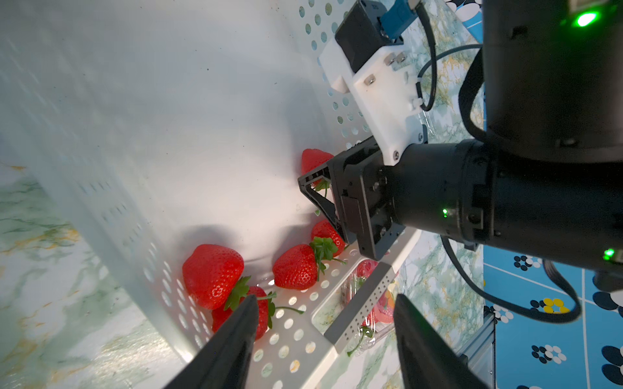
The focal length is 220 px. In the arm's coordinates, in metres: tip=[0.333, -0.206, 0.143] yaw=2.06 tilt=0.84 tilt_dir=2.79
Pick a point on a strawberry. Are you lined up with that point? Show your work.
Strawberry: pixel (213, 268)
Going straight down, the gripper lands at: (238, 254)
Error right in the picture ≈ -0.019 m
Error up in the picture ≈ -0.006 m
Picture right, in the arm's axes = (cos(yaw), sin(yaw)) = (cos(2.06), sin(2.06)) = (-0.470, 0.883)
Picture up, in the arm's axes = (-sin(yaw), cos(yaw)) = (-0.883, -0.470)
Move = error right × picture right + error up × picture up = -0.019 × (-0.470, 0.883) + (-0.006) × (-0.883, -0.470) = (0.014, -0.014) m
New position = tip + move = (0.333, -0.206) + (0.014, -0.014) = (0.347, -0.220) m
Distance to move = √(0.014² + (-0.014)²) = 0.01980 m
Lined up (within 0.02 m)? 0.01980 < 0.02, so yes
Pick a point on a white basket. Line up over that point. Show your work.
White basket: pixel (167, 104)
Going straight down, the gripper lands at: (238, 254)
Error right in the picture ≈ -0.049 m
Error up in the picture ≈ 0.111 m
Picture right, in the arm's axes = (cos(yaw), sin(yaw)) = (cos(2.06), sin(2.06)) = (-0.470, 0.883)
Picture up, in the arm's axes = (-sin(yaw), cos(yaw)) = (-0.883, -0.470)
Move = error right × picture right + error up × picture up = -0.049 × (-0.470, 0.883) + 0.111 × (-0.883, -0.470) = (-0.075, -0.095) m
New position = tip + move = (0.333, -0.206) + (-0.075, -0.095) = (0.258, -0.301) m
Distance to move = √((-0.075)² + (-0.095)²) = 0.121 m
Lined up before the move (within 0.02 m)? 0.121 ≥ 0.02, so no
